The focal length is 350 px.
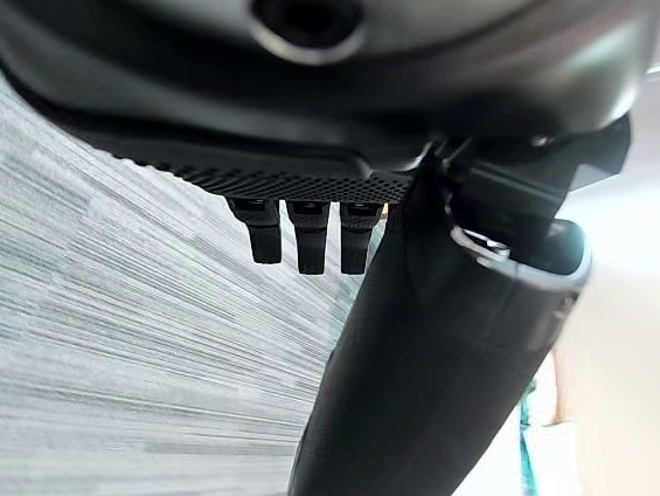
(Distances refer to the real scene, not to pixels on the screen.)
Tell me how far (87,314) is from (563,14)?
2.380ft

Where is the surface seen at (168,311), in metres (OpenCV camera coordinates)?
(-0.323, 0.129, 0.725)

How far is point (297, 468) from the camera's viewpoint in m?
0.096

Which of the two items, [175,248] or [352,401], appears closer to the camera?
[352,401]

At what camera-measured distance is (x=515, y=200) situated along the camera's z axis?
6.3cm

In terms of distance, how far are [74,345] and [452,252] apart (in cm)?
70.8

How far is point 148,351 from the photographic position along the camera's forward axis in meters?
0.691

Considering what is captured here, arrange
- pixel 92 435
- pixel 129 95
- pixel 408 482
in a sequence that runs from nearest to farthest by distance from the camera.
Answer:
1. pixel 129 95
2. pixel 408 482
3. pixel 92 435

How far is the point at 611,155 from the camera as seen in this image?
61 millimetres

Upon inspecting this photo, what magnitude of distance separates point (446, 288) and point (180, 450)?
33.99 inches

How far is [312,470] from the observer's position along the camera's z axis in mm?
85

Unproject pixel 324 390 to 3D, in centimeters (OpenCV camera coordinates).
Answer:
(-0.1, 3.6, 8.9)

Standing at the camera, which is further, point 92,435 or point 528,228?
point 92,435

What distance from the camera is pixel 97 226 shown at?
625 millimetres

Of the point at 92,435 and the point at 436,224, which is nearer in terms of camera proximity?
the point at 436,224

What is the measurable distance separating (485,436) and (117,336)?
2.343 ft

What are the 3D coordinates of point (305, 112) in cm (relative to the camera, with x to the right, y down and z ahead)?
(-0.4, -2.0, 5.5)

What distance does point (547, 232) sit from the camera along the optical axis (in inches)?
2.49

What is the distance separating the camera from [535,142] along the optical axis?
0.201ft

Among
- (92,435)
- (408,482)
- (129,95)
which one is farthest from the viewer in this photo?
(92,435)

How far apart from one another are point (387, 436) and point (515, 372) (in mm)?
30

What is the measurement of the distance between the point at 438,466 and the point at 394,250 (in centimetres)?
4.9

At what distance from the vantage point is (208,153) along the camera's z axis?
66 millimetres
